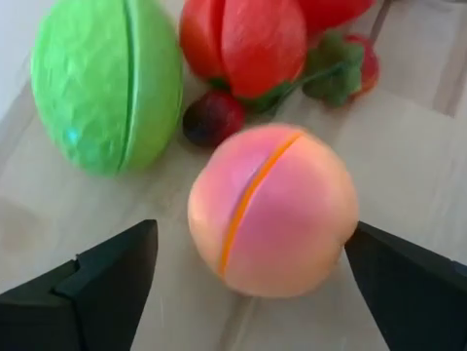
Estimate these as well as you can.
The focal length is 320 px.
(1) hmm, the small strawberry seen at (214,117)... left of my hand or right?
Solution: left
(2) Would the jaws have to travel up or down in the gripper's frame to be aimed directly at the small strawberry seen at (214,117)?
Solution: up
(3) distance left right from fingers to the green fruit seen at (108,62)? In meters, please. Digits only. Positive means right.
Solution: -0.04
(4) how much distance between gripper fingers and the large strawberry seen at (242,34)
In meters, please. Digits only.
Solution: 0.07
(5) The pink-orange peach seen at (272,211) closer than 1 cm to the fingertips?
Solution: No.
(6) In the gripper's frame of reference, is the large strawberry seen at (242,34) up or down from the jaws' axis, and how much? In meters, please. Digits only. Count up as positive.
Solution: 0.06
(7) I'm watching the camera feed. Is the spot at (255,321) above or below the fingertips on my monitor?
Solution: Below.
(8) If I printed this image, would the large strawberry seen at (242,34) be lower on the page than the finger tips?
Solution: No.
